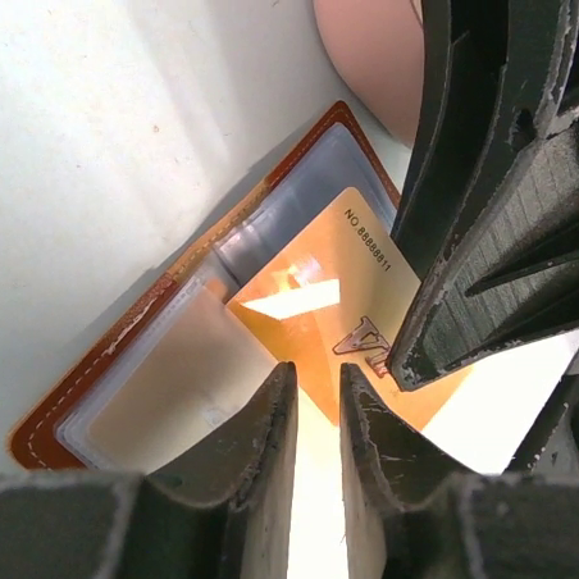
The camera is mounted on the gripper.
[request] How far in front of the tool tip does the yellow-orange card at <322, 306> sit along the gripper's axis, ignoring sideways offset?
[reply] Approx. 25mm
